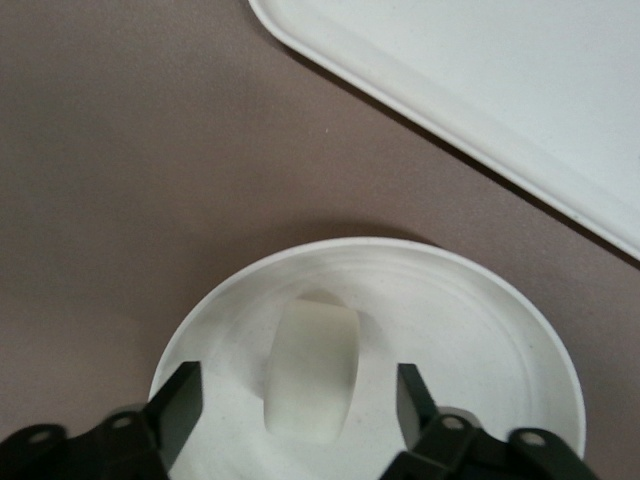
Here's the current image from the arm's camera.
### Looking at the gripper, is the plate at (x=436, y=312) off to its left or its right?
Right, judging by the image.

### Along the approach direction, how far is the plate at (x=436, y=312) past the fingertips?
About 1.6 cm along the axis.

